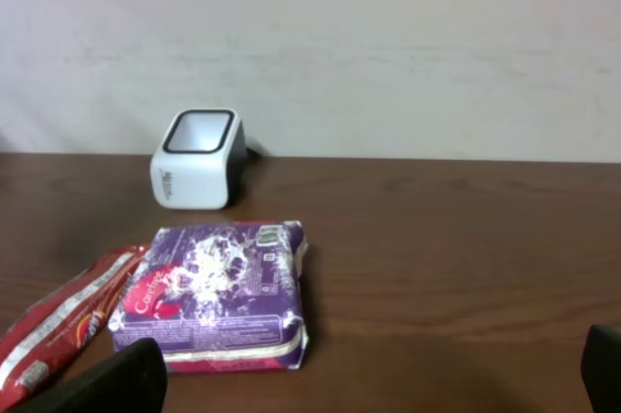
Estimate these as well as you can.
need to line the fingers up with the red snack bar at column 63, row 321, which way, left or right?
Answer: Left for the red snack bar at column 63, row 321.
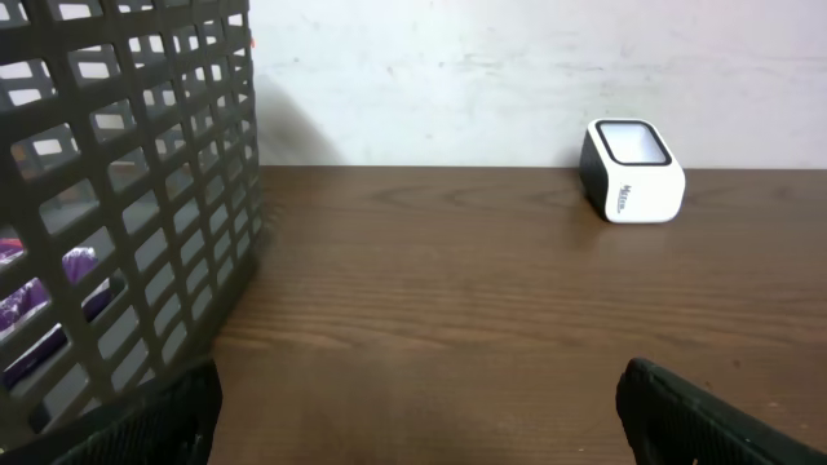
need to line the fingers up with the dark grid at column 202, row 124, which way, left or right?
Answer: Left for the dark grid at column 202, row 124.
